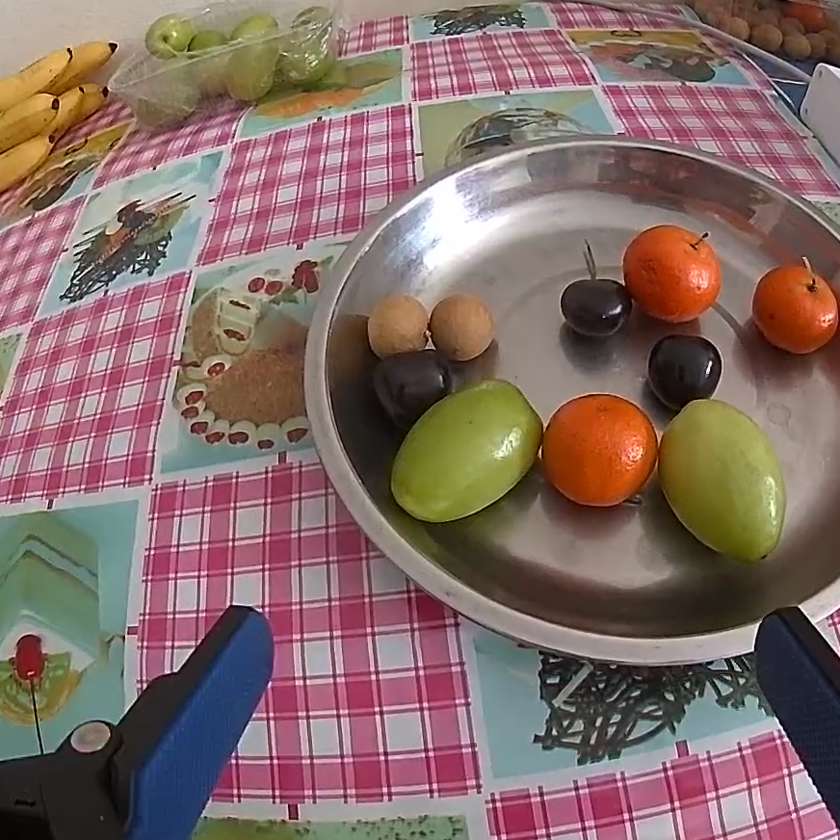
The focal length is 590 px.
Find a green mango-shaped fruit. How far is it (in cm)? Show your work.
Position in the image: (472, 446)
Endpoints: (399, 503), (529, 404)
Apparent size = sqrt((529 - 399)**2 + (503 - 404)**2) = 163 px
True size ~ 5.2 cm
Distance from the camera = focal length * true size / apparent size = 590 * 5.2 / 163 = 18.8 cm
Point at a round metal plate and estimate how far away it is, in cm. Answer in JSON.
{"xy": [606, 585], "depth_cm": 19.0}
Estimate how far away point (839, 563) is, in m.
0.163
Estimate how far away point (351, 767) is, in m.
0.163
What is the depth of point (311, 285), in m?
0.262
